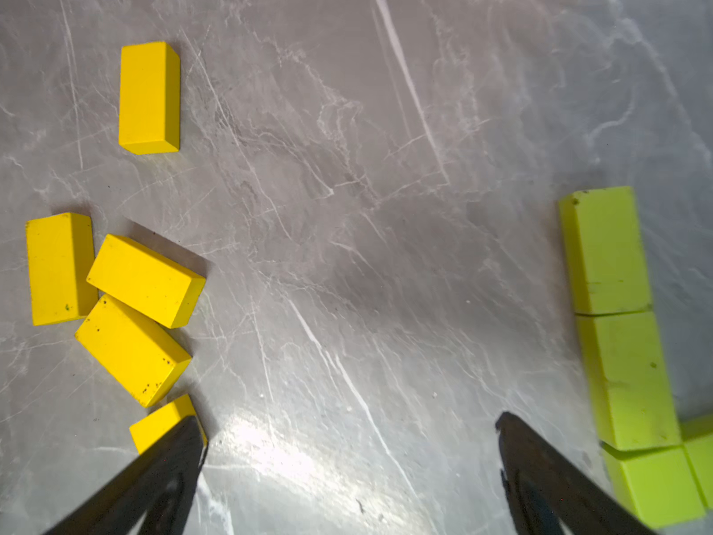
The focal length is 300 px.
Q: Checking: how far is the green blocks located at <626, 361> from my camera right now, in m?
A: About 0.153 meters
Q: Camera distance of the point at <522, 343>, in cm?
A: About 17.3 centimeters
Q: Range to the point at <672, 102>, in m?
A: About 0.178 meters
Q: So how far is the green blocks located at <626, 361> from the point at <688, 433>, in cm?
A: About 4.5 centimeters
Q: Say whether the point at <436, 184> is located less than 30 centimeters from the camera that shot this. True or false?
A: True
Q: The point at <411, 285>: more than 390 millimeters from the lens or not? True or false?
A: False
